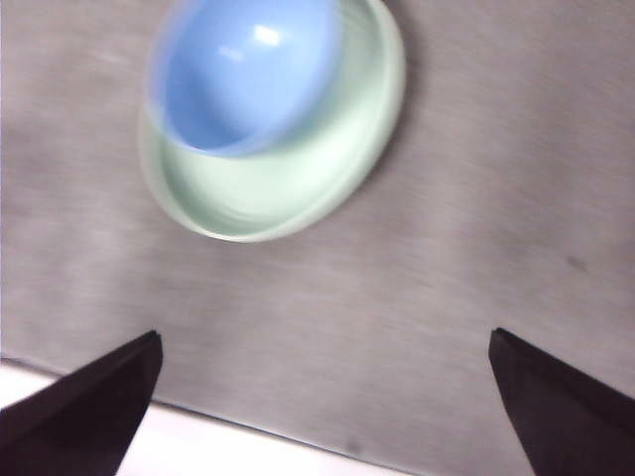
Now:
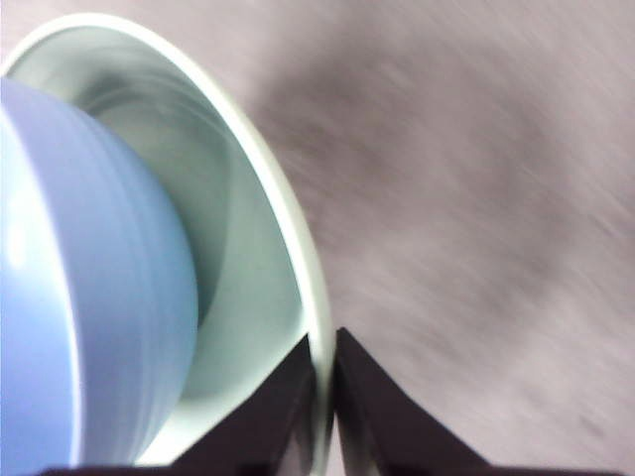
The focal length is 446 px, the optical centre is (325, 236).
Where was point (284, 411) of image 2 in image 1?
on the gripper
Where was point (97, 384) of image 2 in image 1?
out of view
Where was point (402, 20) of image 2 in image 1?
out of view
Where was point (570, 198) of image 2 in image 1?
out of view
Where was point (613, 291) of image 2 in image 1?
out of view
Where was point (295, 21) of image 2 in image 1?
out of view
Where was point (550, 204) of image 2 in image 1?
out of view
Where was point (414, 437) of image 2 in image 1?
on the gripper
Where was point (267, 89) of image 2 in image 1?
out of view
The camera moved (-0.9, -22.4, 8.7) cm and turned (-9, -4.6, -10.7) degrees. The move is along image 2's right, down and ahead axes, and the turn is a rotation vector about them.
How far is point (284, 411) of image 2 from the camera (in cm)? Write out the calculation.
In image 1: it moves with the camera, so can't triangulate
Estimated depth ≈ 8.1 cm
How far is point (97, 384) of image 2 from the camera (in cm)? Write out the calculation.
In image 1: out of view, so can't triangulate
Estimated depth ≈ 12.9 cm
